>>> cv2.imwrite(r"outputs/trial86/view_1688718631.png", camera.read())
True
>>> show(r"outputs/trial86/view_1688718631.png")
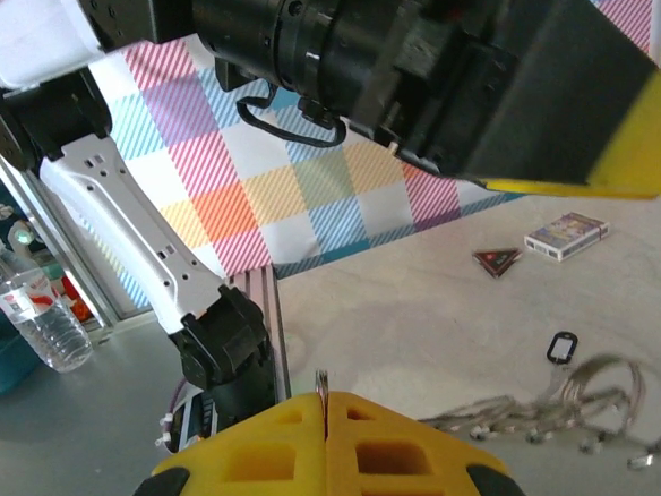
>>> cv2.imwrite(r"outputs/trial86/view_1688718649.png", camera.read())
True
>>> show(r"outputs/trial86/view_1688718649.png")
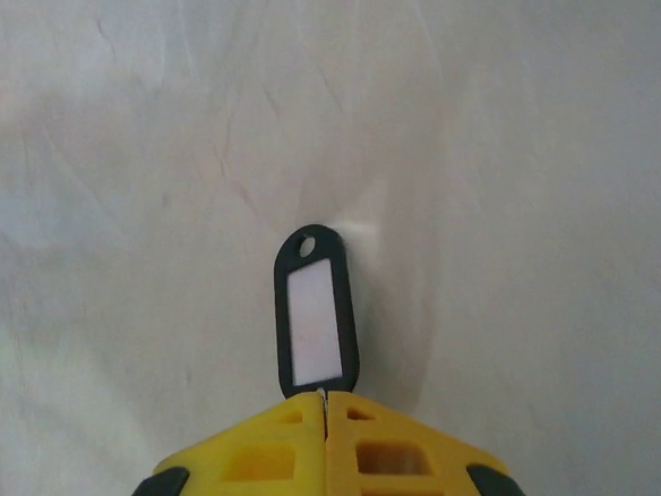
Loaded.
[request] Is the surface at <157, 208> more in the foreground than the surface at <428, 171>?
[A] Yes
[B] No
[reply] B
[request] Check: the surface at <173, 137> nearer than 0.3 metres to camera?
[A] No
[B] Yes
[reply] B
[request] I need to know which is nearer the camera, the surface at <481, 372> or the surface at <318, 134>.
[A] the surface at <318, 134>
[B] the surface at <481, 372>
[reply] B
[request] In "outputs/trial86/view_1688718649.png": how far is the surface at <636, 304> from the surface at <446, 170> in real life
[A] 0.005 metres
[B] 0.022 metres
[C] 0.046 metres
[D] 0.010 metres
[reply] C
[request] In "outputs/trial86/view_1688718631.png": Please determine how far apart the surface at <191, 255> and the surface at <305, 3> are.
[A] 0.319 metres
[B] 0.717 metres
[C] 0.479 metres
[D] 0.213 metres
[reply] A
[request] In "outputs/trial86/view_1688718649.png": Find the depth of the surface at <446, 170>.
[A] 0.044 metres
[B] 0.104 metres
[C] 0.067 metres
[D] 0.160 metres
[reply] B
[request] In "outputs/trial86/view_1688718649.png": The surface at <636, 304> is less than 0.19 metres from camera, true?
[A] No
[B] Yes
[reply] B
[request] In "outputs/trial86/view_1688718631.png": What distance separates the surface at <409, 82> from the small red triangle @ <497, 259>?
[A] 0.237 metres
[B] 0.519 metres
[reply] B
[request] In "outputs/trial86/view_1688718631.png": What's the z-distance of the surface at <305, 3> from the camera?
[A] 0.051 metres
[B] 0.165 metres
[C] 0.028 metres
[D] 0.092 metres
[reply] B
